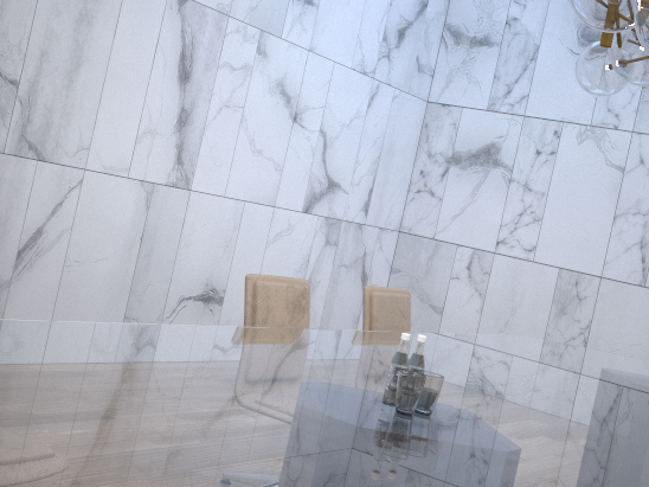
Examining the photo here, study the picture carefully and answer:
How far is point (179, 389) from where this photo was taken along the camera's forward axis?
8.73 feet

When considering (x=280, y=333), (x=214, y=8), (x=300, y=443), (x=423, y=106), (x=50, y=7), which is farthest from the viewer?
(x=423, y=106)

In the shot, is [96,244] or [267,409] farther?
[96,244]

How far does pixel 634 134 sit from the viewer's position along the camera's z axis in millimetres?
8715

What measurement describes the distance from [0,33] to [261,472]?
4.43 metres

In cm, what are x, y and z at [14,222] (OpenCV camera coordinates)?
(-180, -13, 619)

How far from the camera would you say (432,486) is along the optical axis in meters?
2.23

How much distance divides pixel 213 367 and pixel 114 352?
29 centimetres

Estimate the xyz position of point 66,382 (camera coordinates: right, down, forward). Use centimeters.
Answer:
(-60, 32, 247)

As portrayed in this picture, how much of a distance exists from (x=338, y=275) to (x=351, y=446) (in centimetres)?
672

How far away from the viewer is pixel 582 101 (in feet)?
29.5

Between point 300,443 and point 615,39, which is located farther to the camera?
point 615,39

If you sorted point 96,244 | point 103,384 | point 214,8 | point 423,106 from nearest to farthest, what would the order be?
point 103,384 < point 96,244 < point 214,8 < point 423,106

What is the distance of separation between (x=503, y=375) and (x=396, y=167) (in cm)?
543

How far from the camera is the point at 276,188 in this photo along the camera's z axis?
8176mm

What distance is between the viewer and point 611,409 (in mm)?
3982

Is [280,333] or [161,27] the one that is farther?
[161,27]

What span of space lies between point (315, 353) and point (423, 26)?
626 centimetres

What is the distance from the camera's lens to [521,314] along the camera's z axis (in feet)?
30.0

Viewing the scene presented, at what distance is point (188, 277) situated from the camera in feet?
24.8

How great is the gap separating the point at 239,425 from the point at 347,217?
6.73 meters

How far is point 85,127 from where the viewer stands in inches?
255

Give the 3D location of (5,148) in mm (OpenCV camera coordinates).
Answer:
(-1813, -541, 6022)
